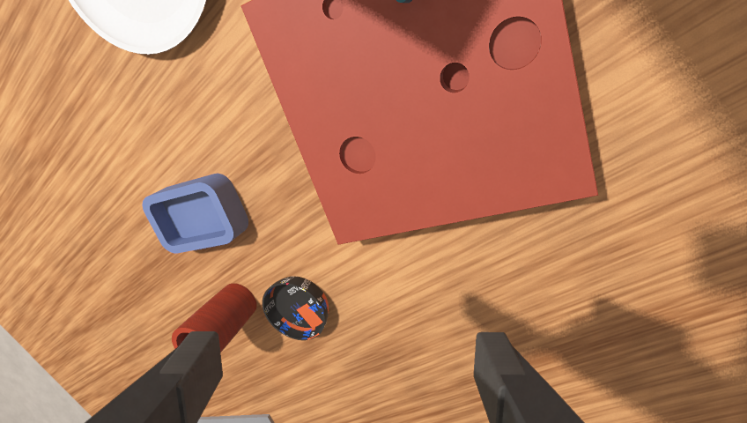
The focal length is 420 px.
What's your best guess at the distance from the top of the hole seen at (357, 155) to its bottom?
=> 0.5 centimeters
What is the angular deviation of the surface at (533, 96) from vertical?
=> 90°
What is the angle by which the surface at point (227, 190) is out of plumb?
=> 0°
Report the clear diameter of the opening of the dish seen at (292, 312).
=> 5.7 centimeters
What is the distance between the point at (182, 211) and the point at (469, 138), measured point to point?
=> 25.7 centimeters
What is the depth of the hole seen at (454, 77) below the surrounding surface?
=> 1.2 centimeters
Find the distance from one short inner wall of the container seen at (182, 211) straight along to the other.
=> 6.7 centimeters
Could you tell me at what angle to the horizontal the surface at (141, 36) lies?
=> 27°
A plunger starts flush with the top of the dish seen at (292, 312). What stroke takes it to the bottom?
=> 1.3 centimeters
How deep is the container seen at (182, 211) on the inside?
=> 1.5 centimeters
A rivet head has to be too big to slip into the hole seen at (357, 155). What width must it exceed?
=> 2.5 centimeters
